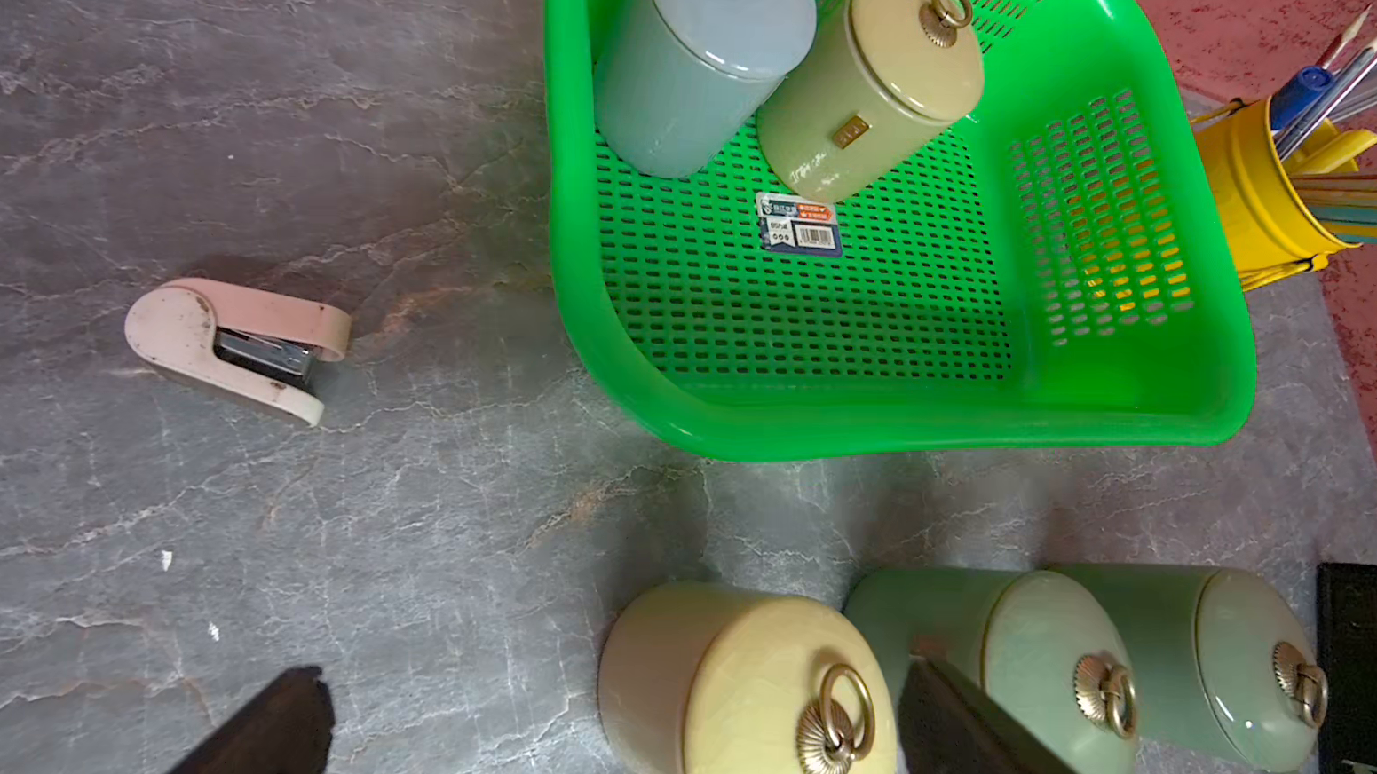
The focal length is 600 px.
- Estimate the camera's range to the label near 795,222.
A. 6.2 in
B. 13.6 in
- B
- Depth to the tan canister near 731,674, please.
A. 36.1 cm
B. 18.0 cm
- B
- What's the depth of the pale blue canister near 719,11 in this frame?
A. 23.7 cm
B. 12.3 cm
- A
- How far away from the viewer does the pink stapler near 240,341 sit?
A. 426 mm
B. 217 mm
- B
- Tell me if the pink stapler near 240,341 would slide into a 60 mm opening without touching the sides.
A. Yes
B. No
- A
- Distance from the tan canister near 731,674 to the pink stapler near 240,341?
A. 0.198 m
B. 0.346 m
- A
